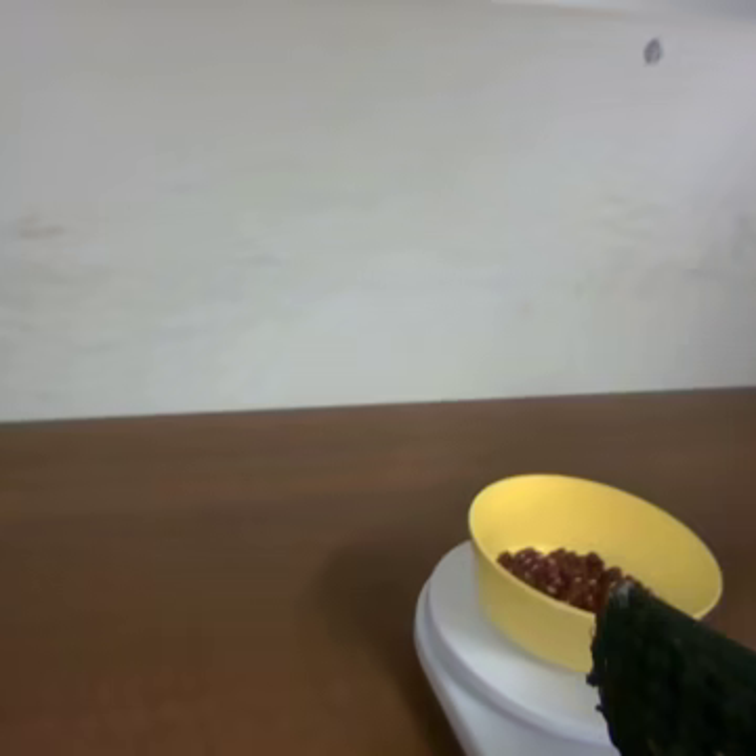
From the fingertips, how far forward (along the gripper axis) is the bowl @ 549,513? 25.1 centimeters
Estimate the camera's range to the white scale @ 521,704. 30.9 centimeters
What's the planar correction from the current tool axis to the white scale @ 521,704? right by 10.5 centimeters and down by 19.7 centimeters
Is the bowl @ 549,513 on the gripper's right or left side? right
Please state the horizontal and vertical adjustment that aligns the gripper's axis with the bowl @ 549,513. right by 15.0 centimeters and down by 17.2 centimeters
